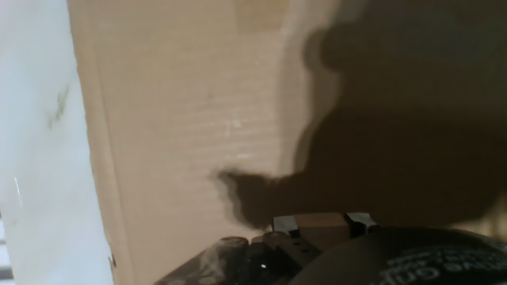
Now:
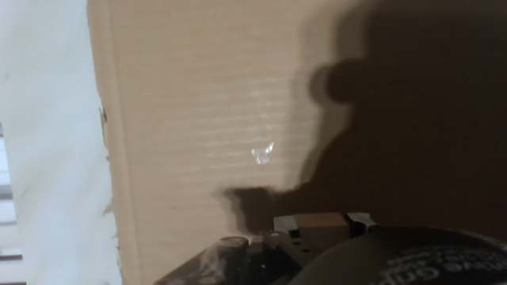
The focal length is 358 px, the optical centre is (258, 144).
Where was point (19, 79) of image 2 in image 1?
[27, 227]
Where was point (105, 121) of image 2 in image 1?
[115, 267]
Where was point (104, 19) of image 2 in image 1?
[110, 170]
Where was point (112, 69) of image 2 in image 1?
[119, 218]
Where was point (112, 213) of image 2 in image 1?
out of view
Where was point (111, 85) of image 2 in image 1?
[119, 232]
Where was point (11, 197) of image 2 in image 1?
out of view
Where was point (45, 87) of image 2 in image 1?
[54, 234]
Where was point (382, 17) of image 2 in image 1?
[382, 163]
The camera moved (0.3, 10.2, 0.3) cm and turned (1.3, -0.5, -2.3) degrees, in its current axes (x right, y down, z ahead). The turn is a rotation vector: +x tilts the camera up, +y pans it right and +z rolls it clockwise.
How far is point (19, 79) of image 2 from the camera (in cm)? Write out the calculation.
In image 1: (27, 227)
Lens distortion: small
Corrected for the turn = (27, 227) rotated by (-1.3, 0.5, 2.3) degrees = (27, 226)
Parallax in y = 226 − 79 = 147 px
Pixels from centre = 226 − 144 = 82 px
Depth = (focal length × move down − pixels from centre × move ahead) / parallax = (358 × 10.2 − 82 × 0.3) / 147 = (3651.6 − 24.6) / 147 = 3627 / 147 = 24.7 cm
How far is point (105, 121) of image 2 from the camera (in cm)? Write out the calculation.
In image 1: (115, 267)
Lens distortion: small
Corrected for the turn = (115, 267) rotated by (-1.3, 0.5, 2.3) degrees = (112, 270)
Parallax in y = 270 − 121 = 149 px
Pixels from centre = 270 − 144 = 126 px
Depth = (focal length × move down − pixels from centre × move ahead) / parallax = (358 × 10.2 − 126 × 0.3) / 149 = (3651.6 − 37.8) / 149 = 3613.8 / 149 = 24.3 cm
